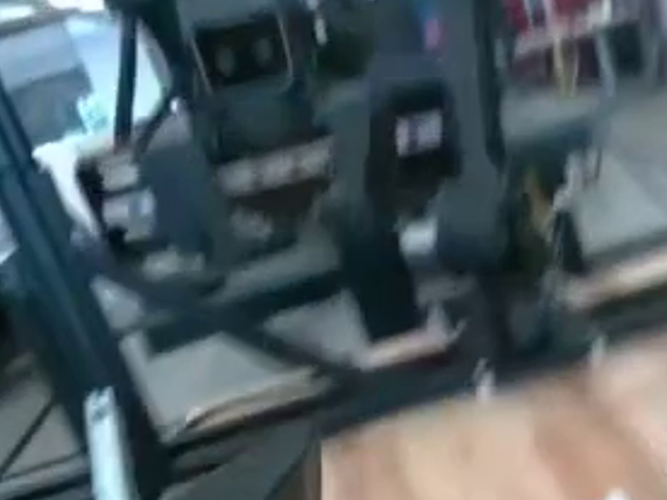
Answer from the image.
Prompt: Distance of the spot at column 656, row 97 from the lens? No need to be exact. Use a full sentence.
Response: The z-distance from the camera to the spot at column 656, row 97 is 4646 mm.

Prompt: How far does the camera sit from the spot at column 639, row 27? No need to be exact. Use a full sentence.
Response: Seen from the camera, the spot at column 639, row 27 lies at a depth of 4478 mm.

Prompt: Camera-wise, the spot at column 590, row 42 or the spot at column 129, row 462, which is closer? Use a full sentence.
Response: In the comparison between the spot at column 590, row 42 and the spot at column 129, row 462, the closer to the camera is the spot at column 129, row 462.

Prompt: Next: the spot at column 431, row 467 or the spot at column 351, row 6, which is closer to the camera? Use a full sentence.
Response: Comparing the spot at column 431, row 467 with the spot at column 351, row 6, the nearer to the camera is the spot at column 351, row 6.

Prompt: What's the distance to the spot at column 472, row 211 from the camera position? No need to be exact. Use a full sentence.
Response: The depth of the spot at column 472, row 211 is 649 mm.

